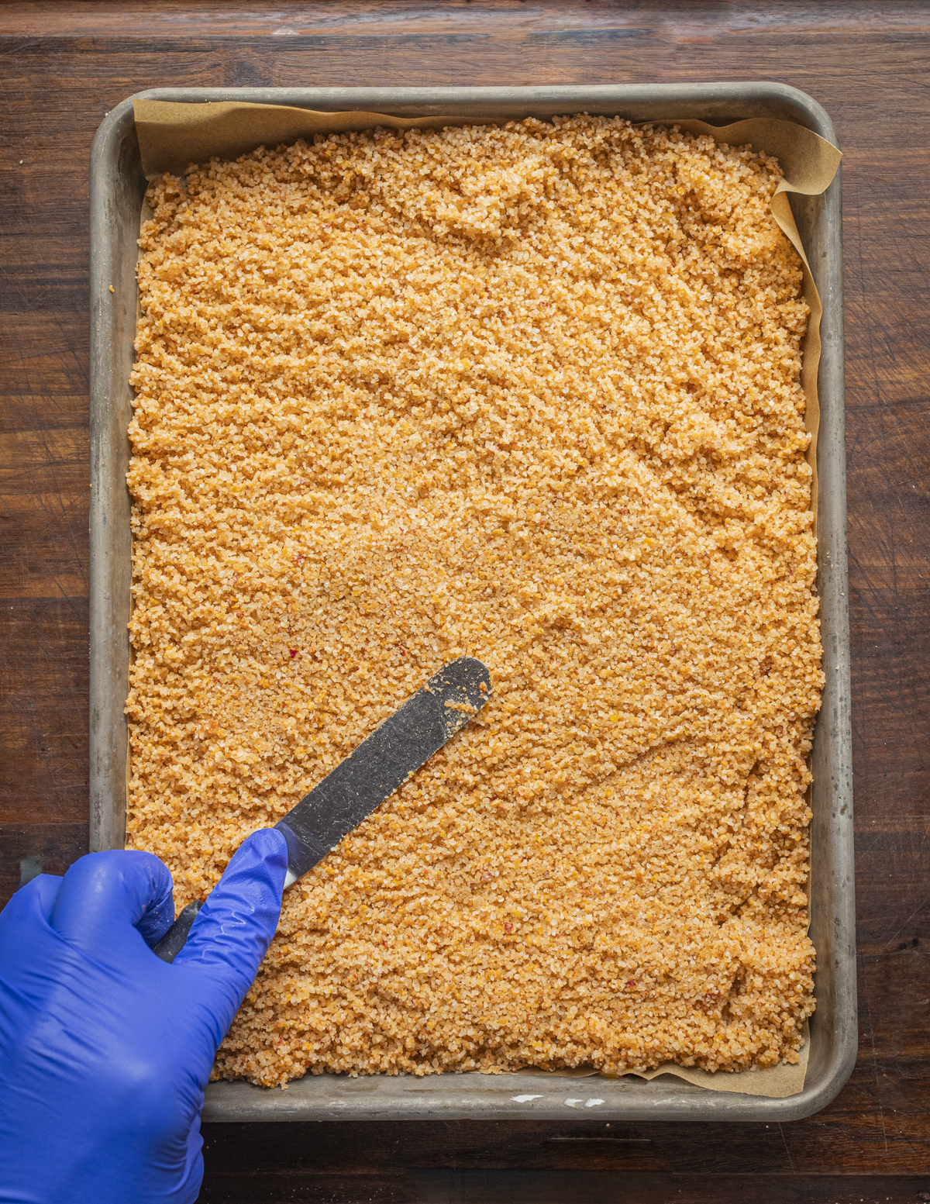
As far as I can tell, the baking sheet pan is 17.2 inches from the camera.
The range from the camera to the parchment paper is 17.6 inches.
Seen from the camera, the offset spatula lies at a depth of 17.6 inches.
Between the offset spatula at [367, 774] and the baking sheet pan at [834, 612], the distance is 8.5 inches.
In the real scene, the point at [60, 606] and the parchment paper at [768, 136] are separated by 15.5 inches, point to point.
A straight line from the point at [364, 117] to the point at [907, 15] would be 10.7 inches long.
